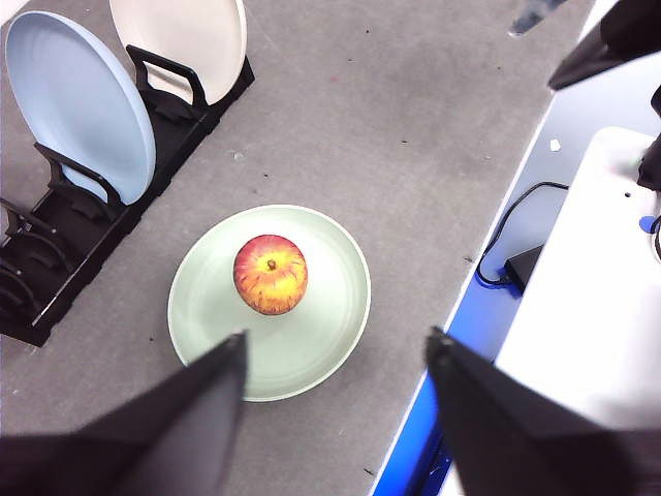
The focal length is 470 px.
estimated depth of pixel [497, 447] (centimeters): 9
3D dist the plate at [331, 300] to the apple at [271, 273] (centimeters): 9
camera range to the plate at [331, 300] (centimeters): 47
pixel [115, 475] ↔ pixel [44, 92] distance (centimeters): 57
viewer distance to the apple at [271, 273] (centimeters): 41
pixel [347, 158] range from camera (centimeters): 54
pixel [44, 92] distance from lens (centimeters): 51
